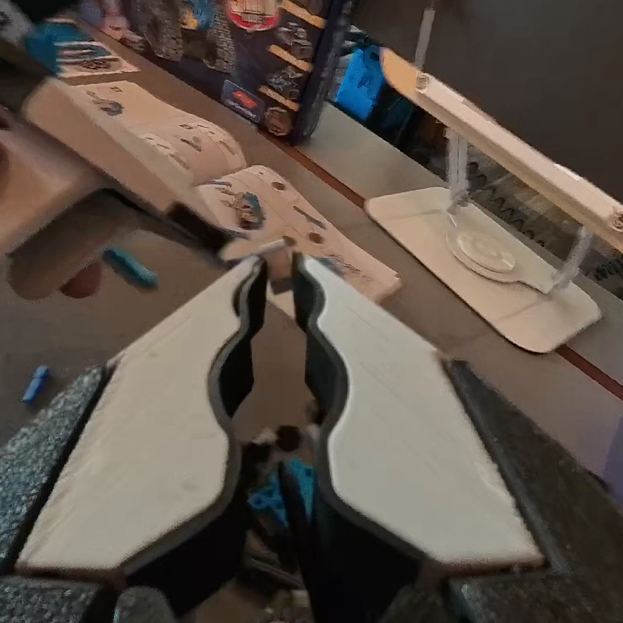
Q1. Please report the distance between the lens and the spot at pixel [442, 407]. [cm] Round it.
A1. 9 cm

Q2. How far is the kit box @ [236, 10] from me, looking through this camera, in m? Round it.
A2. 0.53 m

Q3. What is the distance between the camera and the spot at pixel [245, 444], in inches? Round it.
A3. 11 in

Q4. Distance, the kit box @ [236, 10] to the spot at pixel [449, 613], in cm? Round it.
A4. 59 cm

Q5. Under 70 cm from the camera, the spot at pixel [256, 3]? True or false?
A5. True

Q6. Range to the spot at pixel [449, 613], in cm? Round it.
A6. 6 cm

